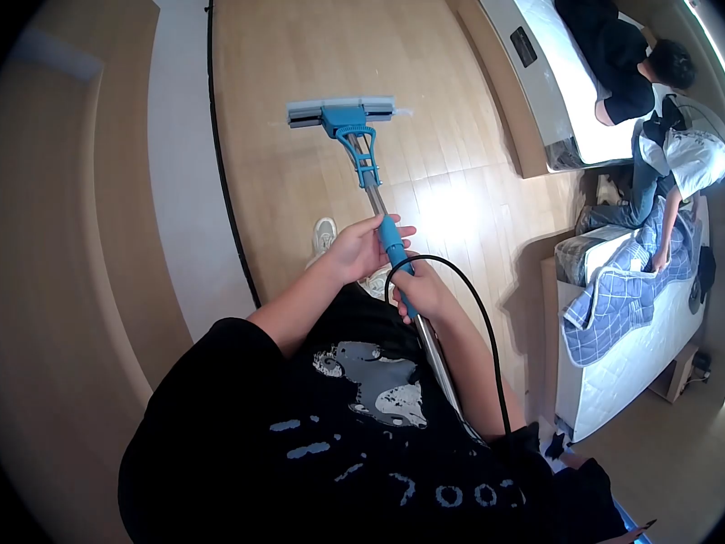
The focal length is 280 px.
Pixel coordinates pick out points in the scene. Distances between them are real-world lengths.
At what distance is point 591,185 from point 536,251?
0.711 m

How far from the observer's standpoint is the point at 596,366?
98.1cm

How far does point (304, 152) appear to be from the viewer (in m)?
1.291

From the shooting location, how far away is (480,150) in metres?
1.307

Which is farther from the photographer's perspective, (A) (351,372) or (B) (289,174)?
(B) (289,174)

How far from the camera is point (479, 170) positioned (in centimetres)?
132.9

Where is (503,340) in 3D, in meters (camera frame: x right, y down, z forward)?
(0.872, 0.435, 1.546)

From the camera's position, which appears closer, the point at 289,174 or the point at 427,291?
the point at 427,291

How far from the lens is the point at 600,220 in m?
1.222

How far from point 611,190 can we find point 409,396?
223.7 centimetres

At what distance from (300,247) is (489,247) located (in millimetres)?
998

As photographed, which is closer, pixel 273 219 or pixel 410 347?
pixel 410 347

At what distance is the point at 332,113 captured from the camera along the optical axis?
1.963 ft

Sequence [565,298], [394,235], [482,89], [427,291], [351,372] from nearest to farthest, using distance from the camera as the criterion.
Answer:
[351,372] < [427,291] < [394,235] < [565,298] < [482,89]

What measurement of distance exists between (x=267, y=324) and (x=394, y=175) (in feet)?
3.676

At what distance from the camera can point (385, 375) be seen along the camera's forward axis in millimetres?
328

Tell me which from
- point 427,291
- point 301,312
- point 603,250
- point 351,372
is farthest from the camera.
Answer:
point 603,250

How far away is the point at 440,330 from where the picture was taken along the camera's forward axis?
1.180ft

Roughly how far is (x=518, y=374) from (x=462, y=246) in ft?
3.307

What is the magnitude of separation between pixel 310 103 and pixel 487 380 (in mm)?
712

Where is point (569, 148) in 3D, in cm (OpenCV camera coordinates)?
(88.9, -53.5, 86.8)

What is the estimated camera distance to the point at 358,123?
0.586 m

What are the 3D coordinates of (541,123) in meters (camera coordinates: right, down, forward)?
(0.846, -0.710, 0.984)
